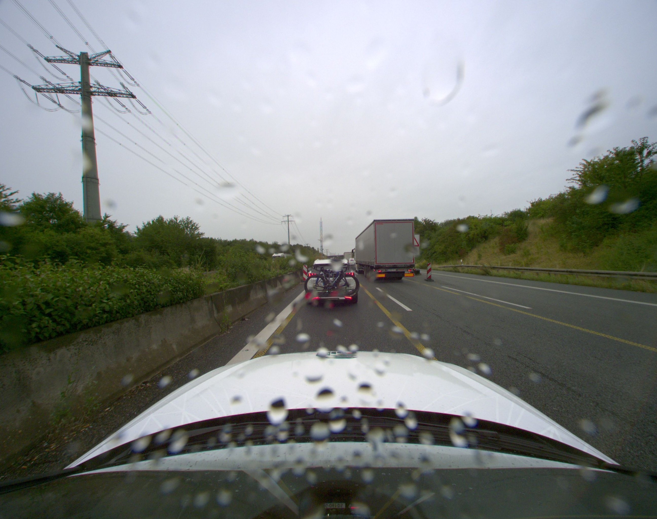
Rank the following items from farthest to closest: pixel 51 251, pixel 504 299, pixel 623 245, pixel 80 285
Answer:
pixel 51 251 > pixel 623 245 > pixel 504 299 > pixel 80 285

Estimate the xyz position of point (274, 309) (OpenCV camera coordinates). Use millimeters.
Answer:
(-1860, 1584, 7756)

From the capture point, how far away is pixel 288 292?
11478 millimetres

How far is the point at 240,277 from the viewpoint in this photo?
8.13m

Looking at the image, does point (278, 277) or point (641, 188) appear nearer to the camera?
point (278, 277)

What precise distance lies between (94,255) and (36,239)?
179 inches

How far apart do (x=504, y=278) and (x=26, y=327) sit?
20432 mm

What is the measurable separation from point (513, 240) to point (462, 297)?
2260cm

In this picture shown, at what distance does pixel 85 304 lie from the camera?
2697 mm

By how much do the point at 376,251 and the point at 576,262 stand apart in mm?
15204

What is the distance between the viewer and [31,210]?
91.3ft

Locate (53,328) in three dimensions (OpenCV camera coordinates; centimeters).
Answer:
(-268, 66, 236)

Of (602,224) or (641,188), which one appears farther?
(602,224)

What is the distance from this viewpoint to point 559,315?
6142 mm

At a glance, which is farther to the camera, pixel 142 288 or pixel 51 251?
pixel 51 251

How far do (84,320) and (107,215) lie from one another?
1716 inches

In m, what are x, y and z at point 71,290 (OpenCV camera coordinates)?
(-2.81, 0.34, 2.64)

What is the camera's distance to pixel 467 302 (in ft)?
27.3

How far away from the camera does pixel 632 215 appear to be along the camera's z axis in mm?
16717

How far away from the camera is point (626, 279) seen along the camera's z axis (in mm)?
12227

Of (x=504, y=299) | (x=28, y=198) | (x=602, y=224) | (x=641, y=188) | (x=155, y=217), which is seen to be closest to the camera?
(x=504, y=299)

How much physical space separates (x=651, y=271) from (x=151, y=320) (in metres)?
19.2

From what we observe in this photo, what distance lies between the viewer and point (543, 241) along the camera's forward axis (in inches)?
937
